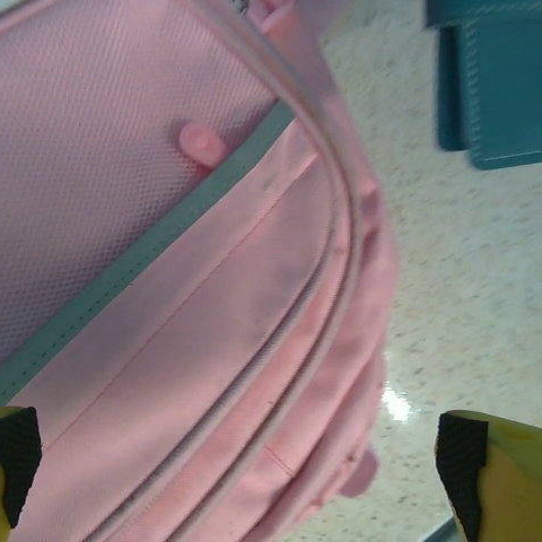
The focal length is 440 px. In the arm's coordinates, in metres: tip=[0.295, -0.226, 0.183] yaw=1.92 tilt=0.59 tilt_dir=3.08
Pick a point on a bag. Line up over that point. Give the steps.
Bag: pixel (129, 236)
Spot straight below the gripper: (190, 383)
Offset right in the picture ≈ -0.020 m
Offset up in the picture ≈ 0.049 m
Picture right, in the arm's axes = (cos(yaw), sin(yaw)) = (cos(1.92), sin(1.92)) = (-0.342, 0.940)
Picture up, in the arm's axes = (-sin(yaw), cos(yaw)) = (-0.940, -0.342)
Move = offset right · picture right + offset up · picture up = -0.020 · (-0.342, 0.940) + 0.049 · (-0.940, -0.342) = (-0.039, -0.036) m
Goal = tip + move = (0.295, -0.226) + (-0.039, -0.036) = (0.256, -0.262) m
Distance to move = √((-0.039)² + (-0.036)²) = 0.053 m
Already lined up (within 0.02 m)? 0.053 ≥ 0.02, so no
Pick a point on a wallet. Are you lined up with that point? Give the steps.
Wallet: pixel (513, 73)
Spot straight below the gripper: (190, 383)
Offset right in the picture ≈ 0.095 m
Offset up in the picture ≈ 0.098 m
Picture right, in the arm's axes = (cos(yaw), sin(yaw)) = (cos(1.92), sin(1.92)) = (-0.342, 0.940)
Picture up, in the arm's axes = (-sin(yaw), cos(yaw)) = (-0.940, -0.342)
Move = offset right · picture right + offset up · picture up = 0.095 · (-0.342, 0.940) + 0.098 · (-0.940, -0.342) = (-0.125, 0.056) m
Goal = tip + move = (0.295, -0.226) + (-0.125, 0.056) = (0.170, -0.170) m
Distance to move = √((-0.125)² + 0.056²) = 0.137 m
Lined up (within 0.02 m)? 0.137 ≥ 0.02, so no
